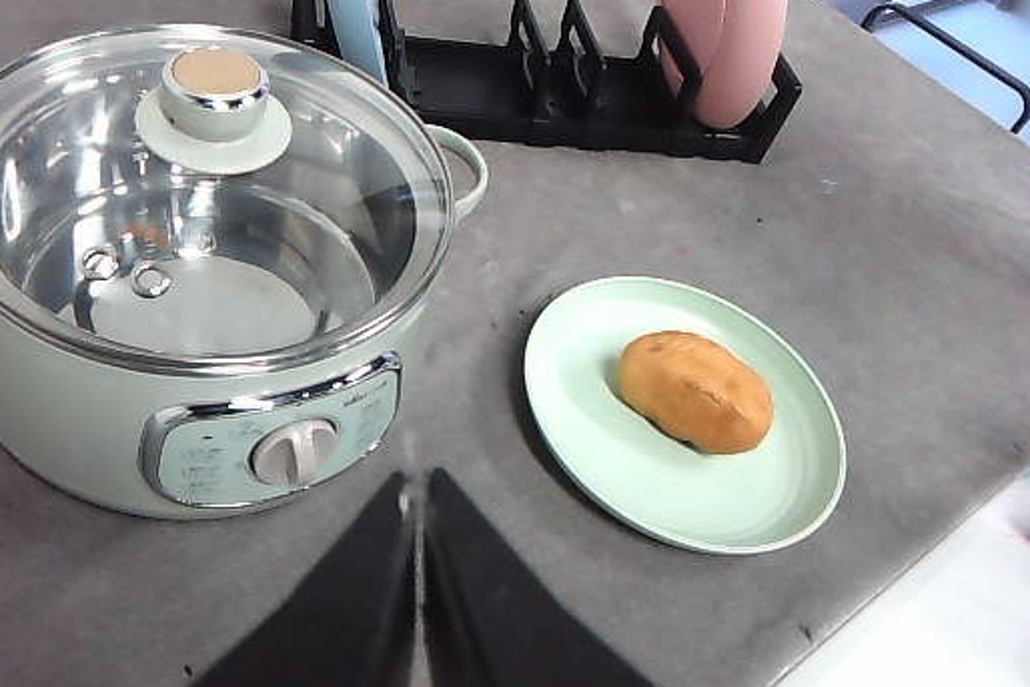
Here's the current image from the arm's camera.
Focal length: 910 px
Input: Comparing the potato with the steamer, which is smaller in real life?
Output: the potato
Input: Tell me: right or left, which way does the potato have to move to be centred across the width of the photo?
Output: left
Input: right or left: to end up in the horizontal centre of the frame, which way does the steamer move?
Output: right
